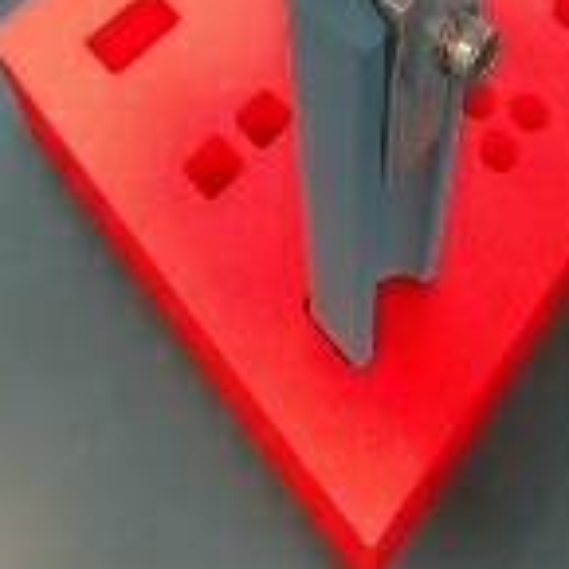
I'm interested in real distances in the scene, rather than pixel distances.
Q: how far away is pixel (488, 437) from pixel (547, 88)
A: 4.1 inches.
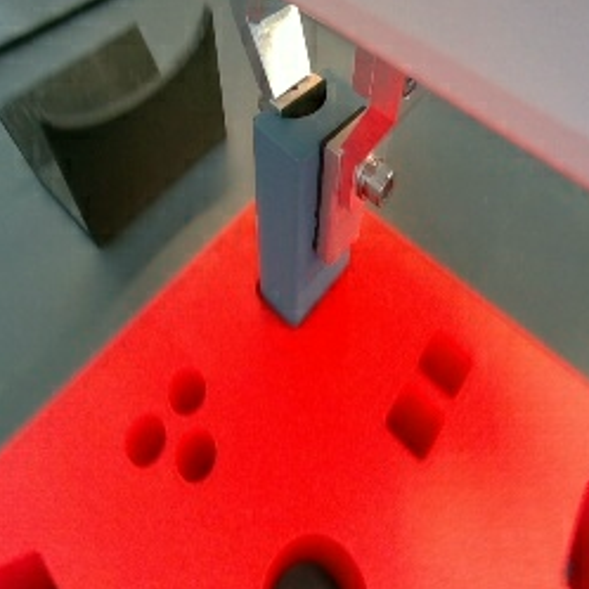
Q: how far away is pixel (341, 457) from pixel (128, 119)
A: 7.6 inches.
